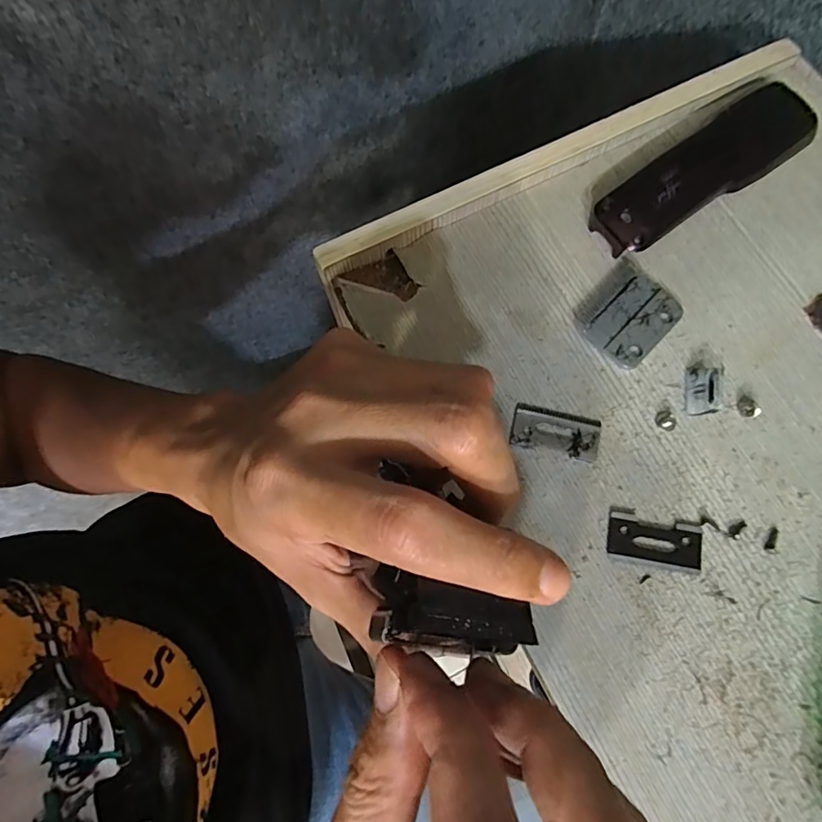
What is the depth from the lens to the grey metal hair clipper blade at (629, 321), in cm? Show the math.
Edge pixels: (659, 283), (595, 349)
Real size across the view ≈ 4.5 cm
Size in the image = √((659 - 595)² + (349 - 283)²) = 92 px
Focal length ≈ 510 px
Distance = focal length × real size / size in the image = 510 × 4.5 / 92 = 24.9 cm
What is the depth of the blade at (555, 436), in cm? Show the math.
Edge pixels: (511, 423), (599, 441)
Real size across the view ≈ 4.2 cm
Size in the image = √((599 - 511)² + (441 - 423)²) = 90 px
Distance = focal length × real size / size in the image = 510 × 4.2 / 90 = 23.8 cm
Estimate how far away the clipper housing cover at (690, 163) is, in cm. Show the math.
Edge pixels: (604, 239), (805, 101)
Real size across the view ≈ 12.7 cm
Size in the image = √((805 - 604)² + (239 - 101)²) = 244 px
Distance = focal length × real size / size in the image = 510 × 12.7 / 244 = 26.5 cm
